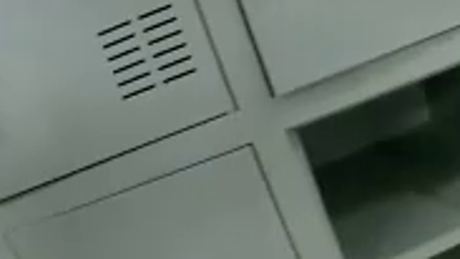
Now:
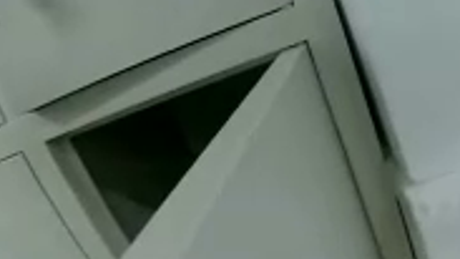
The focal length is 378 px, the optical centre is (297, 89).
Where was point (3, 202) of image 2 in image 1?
[207, 208]
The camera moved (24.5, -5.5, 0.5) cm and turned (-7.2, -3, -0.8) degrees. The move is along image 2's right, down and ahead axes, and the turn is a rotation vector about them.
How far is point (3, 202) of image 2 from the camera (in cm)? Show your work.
In image 1: (207, 208)
Lens distortion: too large to triangulate
Depth: about 33.2 cm
